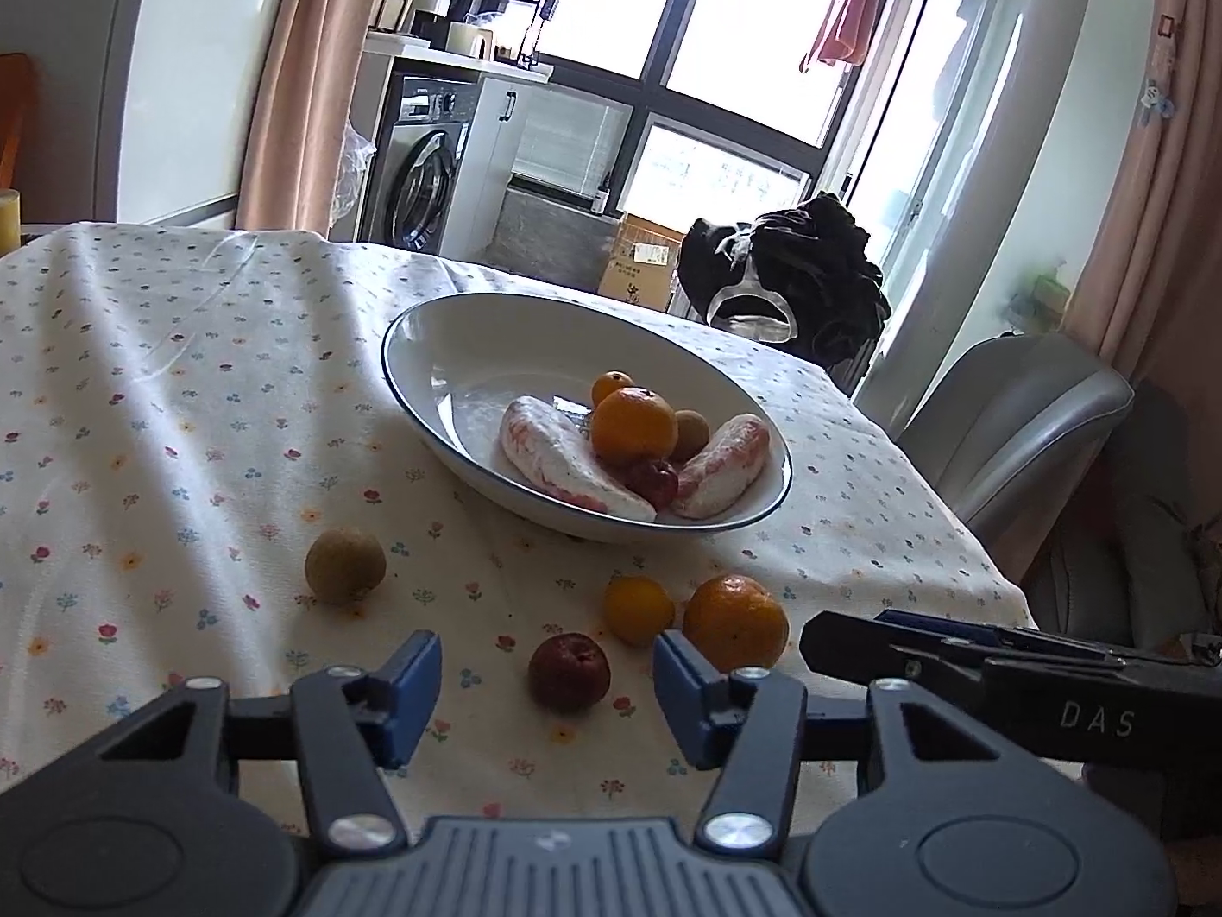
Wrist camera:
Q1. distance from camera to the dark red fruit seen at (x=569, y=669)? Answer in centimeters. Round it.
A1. around 19 centimeters

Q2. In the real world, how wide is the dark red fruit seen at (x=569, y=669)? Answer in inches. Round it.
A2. around 1 inch

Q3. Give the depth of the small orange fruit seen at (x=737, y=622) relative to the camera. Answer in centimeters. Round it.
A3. around 22 centimeters

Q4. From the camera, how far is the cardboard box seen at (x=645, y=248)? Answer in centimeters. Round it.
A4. around 236 centimeters

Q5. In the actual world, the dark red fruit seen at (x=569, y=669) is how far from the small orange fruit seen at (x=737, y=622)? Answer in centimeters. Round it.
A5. around 7 centimeters

